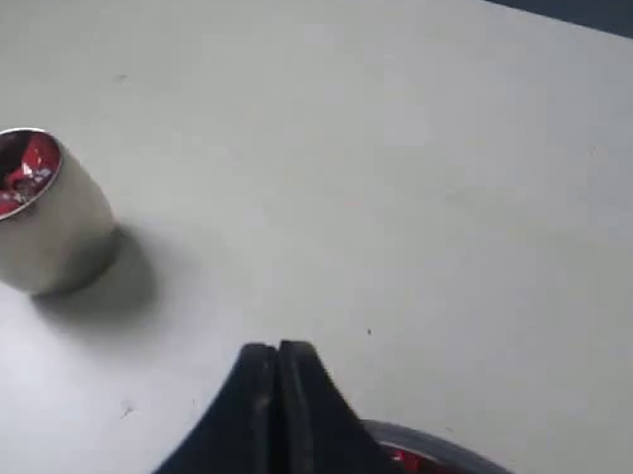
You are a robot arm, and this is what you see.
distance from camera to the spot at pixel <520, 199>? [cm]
That's 34.1 centimeters.
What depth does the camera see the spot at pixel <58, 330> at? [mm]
337 millimeters from the camera.
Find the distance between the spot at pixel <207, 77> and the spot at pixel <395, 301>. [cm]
23.4 centimeters or so.
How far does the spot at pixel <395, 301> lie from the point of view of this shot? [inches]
Roughly 12.4 inches from the viewpoint.
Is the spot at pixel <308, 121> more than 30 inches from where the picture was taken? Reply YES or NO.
NO.
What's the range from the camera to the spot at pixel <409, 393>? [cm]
Close to 28.7 centimeters.
